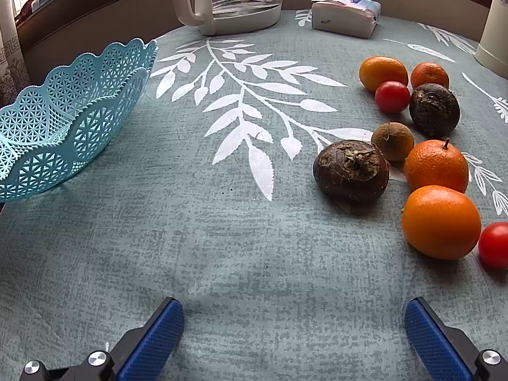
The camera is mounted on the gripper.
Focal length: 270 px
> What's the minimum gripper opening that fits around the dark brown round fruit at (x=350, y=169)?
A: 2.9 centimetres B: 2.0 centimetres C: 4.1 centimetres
C
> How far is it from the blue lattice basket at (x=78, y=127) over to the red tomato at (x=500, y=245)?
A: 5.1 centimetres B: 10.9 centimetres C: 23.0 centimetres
C
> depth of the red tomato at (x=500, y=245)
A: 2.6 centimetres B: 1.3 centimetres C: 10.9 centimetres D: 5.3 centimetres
C
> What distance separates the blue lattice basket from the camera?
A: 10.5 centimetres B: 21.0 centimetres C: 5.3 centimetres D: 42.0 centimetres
A
